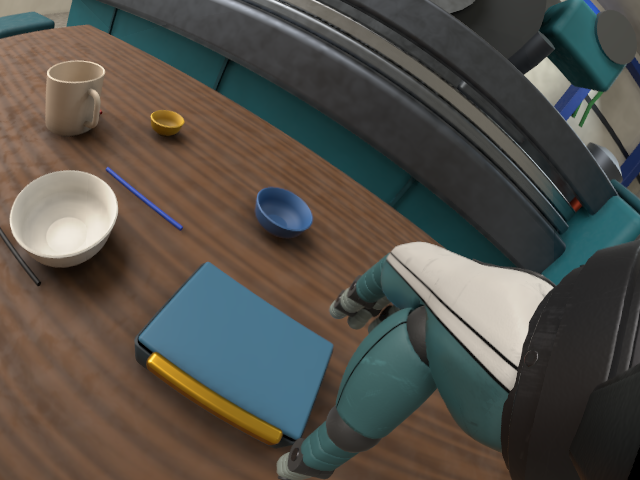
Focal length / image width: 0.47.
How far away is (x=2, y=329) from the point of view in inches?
6.68

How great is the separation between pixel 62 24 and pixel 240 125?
4463mm

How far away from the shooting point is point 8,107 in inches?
12.29

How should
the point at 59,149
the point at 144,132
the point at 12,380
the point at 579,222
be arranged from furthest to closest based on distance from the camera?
the point at 579,222 → the point at 144,132 → the point at 59,149 → the point at 12,380

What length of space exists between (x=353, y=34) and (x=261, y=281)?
0.991 metres

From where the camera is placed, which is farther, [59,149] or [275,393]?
[59,149]

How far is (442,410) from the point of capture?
0.404 meters

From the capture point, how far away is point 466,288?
0.070 meters

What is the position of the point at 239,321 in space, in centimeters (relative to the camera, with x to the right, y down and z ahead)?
(-8.1, 8.2, 28.4)

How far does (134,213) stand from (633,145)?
658.2 centimetres

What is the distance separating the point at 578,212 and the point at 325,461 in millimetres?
1420

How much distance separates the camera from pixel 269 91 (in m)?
1.076

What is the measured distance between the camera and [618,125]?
9.735 feet

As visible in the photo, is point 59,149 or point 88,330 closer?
point 88,330

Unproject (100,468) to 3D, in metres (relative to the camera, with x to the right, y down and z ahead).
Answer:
(-0.195, 0.203, 0.157)

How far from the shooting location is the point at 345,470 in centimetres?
27.4

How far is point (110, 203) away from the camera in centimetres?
30.3

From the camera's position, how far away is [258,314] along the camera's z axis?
301mm

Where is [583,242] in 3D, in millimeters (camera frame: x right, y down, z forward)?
(1038, 10, 853)

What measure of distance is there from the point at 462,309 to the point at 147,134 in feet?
1.964

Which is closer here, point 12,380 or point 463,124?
point 12,380

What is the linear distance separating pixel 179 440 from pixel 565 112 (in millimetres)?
5124

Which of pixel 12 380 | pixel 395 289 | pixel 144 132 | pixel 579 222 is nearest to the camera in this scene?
pixel 395 289
